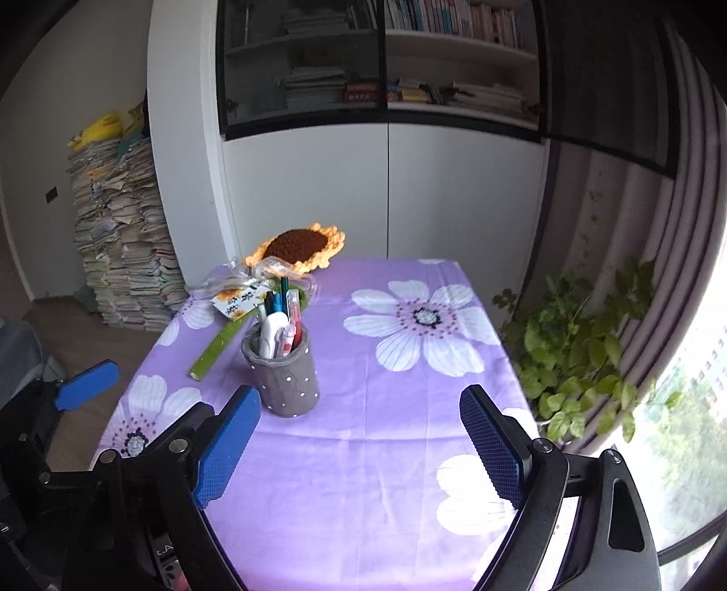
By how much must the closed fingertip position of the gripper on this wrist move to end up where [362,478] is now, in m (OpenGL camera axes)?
(0.000, -0.132, -0.118)

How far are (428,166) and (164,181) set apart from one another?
85.9 centimetres

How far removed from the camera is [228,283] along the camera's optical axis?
18.27 inches

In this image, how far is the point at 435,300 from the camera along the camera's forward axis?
49.0 cm

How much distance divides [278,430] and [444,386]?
0.696ft

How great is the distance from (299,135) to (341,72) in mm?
246

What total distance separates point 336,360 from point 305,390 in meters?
0.096

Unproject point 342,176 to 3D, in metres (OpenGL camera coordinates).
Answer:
(-0.057, 0.399, -0.768)

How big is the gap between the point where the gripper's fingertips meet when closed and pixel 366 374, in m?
0.237

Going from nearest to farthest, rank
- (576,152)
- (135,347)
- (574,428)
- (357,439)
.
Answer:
(357,439) < (574,428) < (576,152) < (135,347)

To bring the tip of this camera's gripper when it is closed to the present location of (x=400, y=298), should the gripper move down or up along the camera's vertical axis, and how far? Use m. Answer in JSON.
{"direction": "up", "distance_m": 0.059}

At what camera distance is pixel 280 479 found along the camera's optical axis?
243 mm

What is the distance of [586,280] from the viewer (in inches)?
20.24

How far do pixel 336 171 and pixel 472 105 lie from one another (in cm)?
52.6

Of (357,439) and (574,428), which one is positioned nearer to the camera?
(357,439)

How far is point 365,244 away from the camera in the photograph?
0.903m

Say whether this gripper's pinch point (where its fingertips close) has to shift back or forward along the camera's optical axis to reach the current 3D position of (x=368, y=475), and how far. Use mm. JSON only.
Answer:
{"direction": "forward", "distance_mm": 120}

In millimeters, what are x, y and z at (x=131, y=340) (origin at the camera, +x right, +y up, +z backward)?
(-1251, -161, -1139)

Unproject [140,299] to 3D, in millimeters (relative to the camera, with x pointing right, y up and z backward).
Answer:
(-1126, 55, -1103)

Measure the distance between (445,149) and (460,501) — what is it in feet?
2.731

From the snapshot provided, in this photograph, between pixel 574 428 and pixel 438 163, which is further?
pixel 438 163

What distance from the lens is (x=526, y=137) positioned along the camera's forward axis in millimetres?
651

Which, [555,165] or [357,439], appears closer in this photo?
[357,439]

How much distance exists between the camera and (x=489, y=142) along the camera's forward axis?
67.0 centimetres

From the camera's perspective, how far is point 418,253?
3.007 ft

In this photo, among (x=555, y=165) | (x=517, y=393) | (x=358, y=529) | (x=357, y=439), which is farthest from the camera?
(x=555, y=165)

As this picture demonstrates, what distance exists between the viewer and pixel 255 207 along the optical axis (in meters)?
0.829
